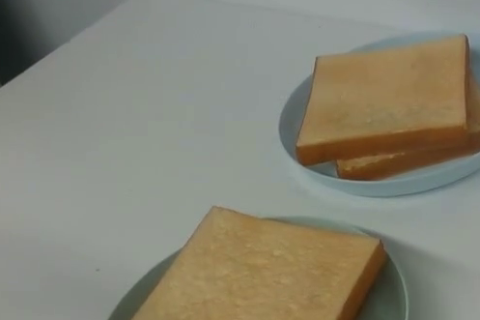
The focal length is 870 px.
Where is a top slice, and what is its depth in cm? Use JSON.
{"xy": [387, 105], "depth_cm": 59.7}
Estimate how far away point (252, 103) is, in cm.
71.6
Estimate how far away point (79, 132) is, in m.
0.755
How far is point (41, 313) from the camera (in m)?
0.585
